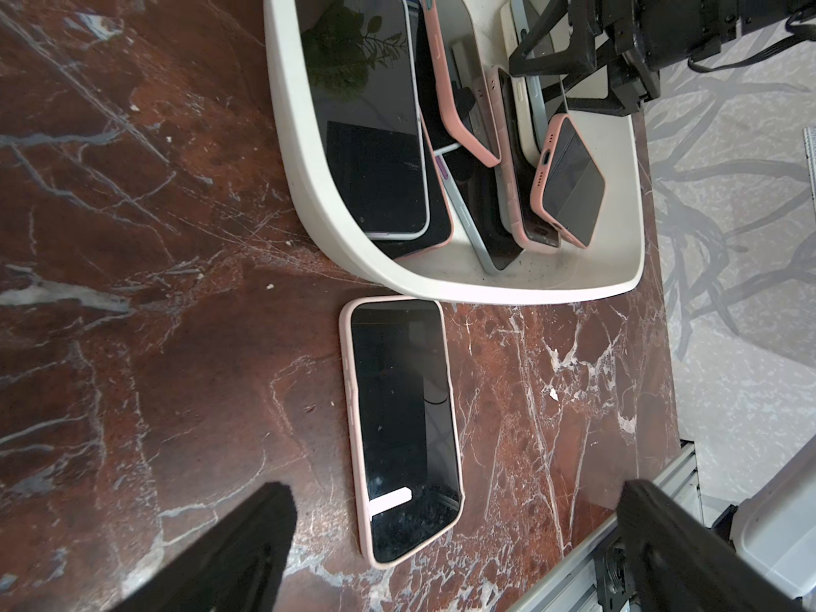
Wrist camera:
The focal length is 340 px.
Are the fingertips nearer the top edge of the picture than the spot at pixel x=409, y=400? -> no
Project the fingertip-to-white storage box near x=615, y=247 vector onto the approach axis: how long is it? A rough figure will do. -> about 29cm
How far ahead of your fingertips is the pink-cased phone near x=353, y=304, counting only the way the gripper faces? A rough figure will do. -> about 12cm
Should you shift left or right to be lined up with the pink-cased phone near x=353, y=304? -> left
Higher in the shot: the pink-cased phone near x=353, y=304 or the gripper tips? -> the pink-cased phone near x=353, y=304
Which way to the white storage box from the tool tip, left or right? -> right
